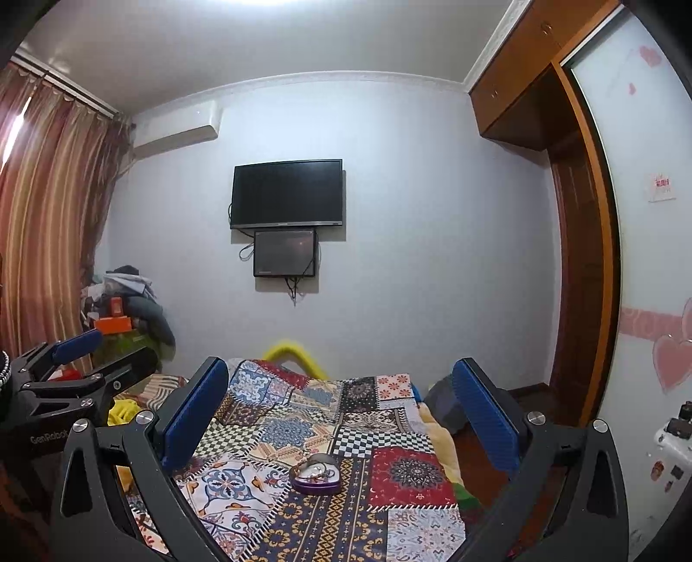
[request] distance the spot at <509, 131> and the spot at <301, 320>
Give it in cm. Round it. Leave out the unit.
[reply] 200
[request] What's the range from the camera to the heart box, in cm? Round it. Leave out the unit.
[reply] 41
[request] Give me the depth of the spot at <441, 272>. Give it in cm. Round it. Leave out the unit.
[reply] 163
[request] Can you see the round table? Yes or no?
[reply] no
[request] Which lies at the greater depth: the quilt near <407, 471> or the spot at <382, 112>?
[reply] spot at <382, 112>
